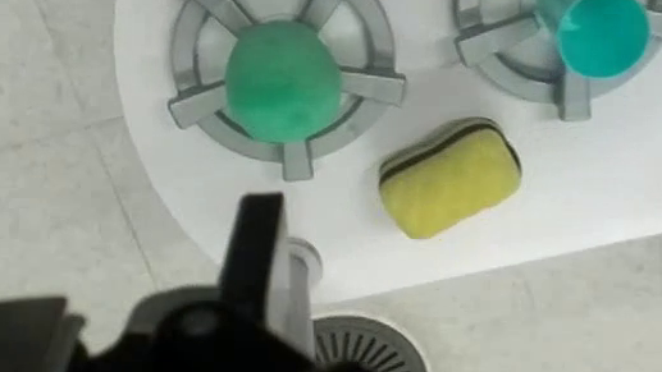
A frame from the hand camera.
Please report the distance between the lens and pixel (x=469, y=348). In cm, please.
120.4cm.

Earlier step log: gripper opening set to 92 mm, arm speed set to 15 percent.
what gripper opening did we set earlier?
The gripper opening was set to 92 mm.

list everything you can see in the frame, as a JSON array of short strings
["green rounded object", "yellow sponge with dark stripe", "teal cup", "two grey burner grates", "white stove-like surface", "black gripper", "round slotted grey object", "light tiled floor"]

Work out how far the cup at (x=594, y=24) is from the camera's viewpoint. In cm, please.
46.3cm.

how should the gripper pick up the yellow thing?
Close the fingers across its narrower side with light force, since it looks soft and could squash.

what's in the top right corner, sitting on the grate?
a teal cup

Find the depth of the sponge at (x=450, y=178). In cm, please.
55.9cm.

Estimate depth: pixel (x=342, y=364). In cm, please.
10.0cm.

